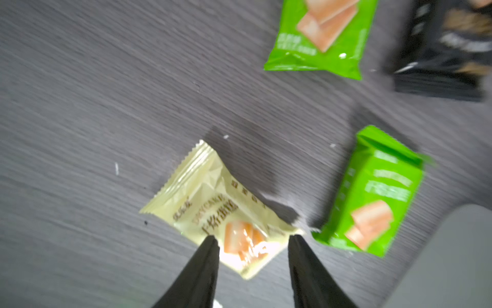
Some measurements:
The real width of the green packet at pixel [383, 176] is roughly 4.7 centimetres.
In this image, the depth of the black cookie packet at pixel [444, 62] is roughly 9.1 centimetres.
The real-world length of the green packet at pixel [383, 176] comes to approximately 7.2 centimetres.
